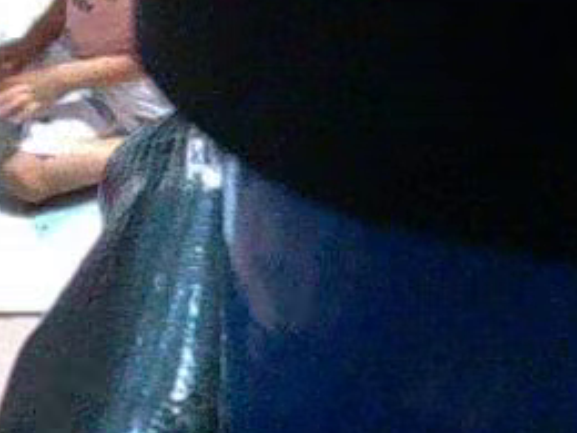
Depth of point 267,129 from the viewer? 1.9 in
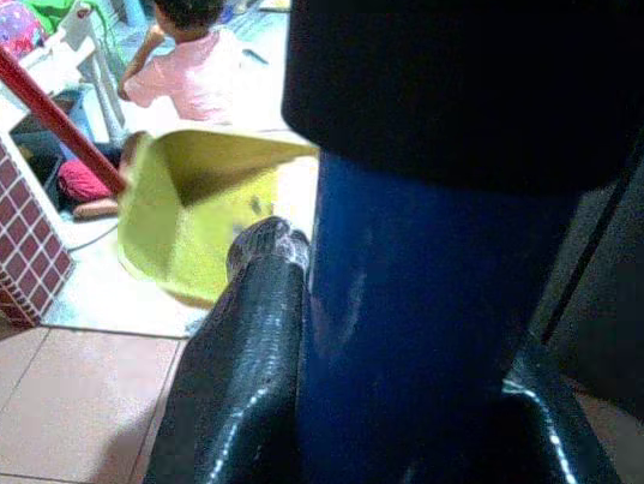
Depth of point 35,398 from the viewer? 36.7 in
